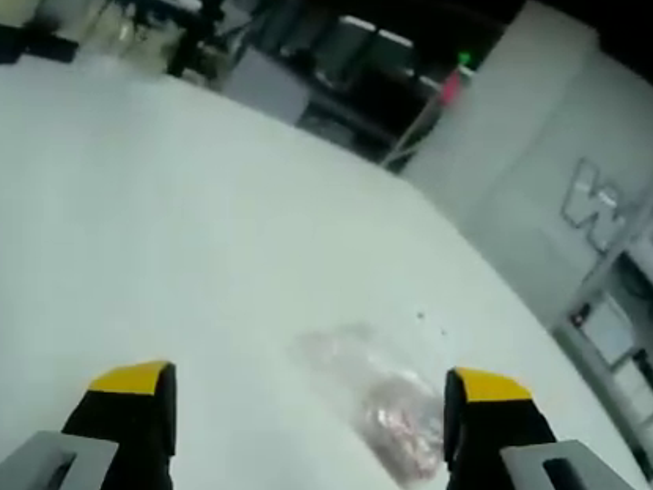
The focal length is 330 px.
(1) How much more depth does the spot at pixel (570, 183) have than the bag at (384, 404) (metres)? A rough figure will do. Leave out the unit.
Solution: 1.72
(2) How much more depth does the spot at pixel (345, 19) have than the spot at pixel (542, 54) (metres)? A rough figure will do. Leave out the unit.
Solution: 1.41
(3) How much more depth does the spot at pixel (180, 204) have than the spot at pixel (304, 457) (metres)? A rough figure will do. Leave out the unit.
Solution: 0.10
(4) How much more depth does the spot at pixel (471, 169) have than the spot at pixel (188, 95) (metres)? A rough figure will do. Leave out the unit.
Solution: 1.83
(5) Length of the straight line joining the bag at (384, 404) and the spot at pixel (542, 54) (metres)? A rough figure will do. Leave out the unit.
Solution: 2.81
